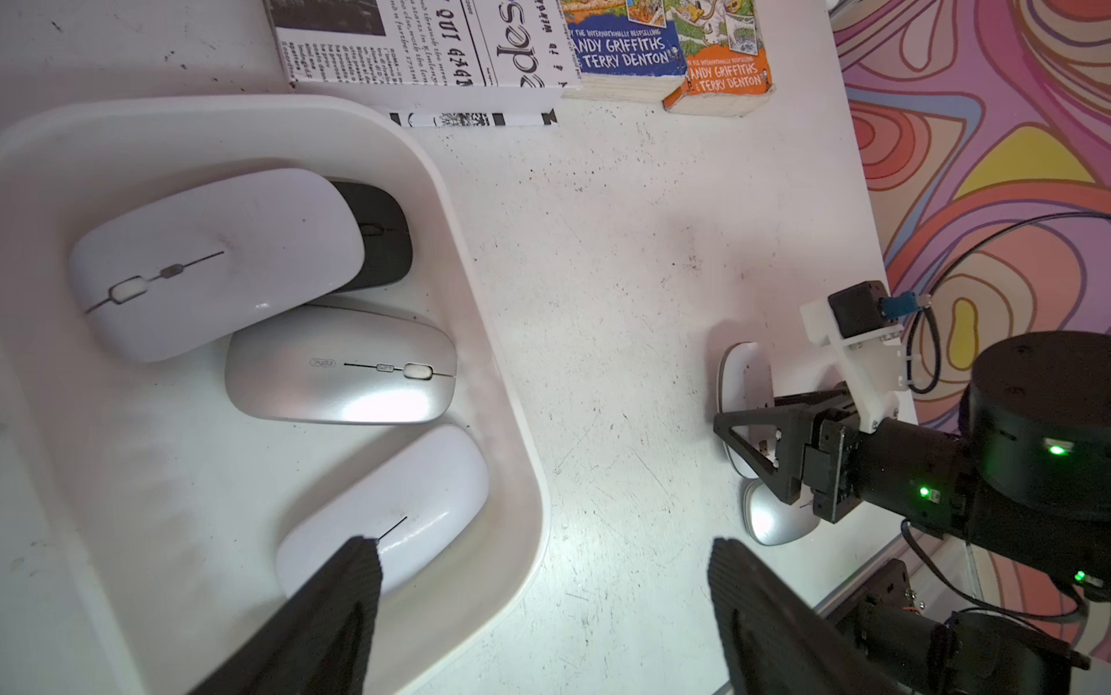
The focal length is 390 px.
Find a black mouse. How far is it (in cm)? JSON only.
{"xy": [387, 244], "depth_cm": 22.5}
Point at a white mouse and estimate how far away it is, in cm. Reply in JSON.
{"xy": [237, 249], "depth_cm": 17.5}
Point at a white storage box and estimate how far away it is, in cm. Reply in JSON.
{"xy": [175, 486], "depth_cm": 18.4}
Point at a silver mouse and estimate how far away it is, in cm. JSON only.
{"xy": [326, 363], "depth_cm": 20.0}
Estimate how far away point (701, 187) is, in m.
0.388
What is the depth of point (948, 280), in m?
0.551
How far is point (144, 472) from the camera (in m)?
0.180
